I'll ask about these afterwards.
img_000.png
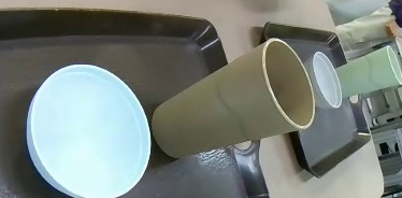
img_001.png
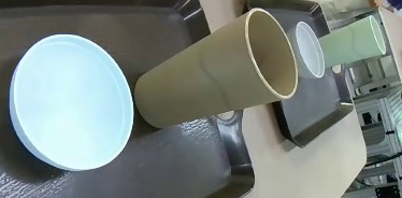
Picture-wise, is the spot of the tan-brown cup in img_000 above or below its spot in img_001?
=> Below.
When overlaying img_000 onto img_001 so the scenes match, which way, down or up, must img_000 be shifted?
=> Up.
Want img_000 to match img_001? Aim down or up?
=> Down.
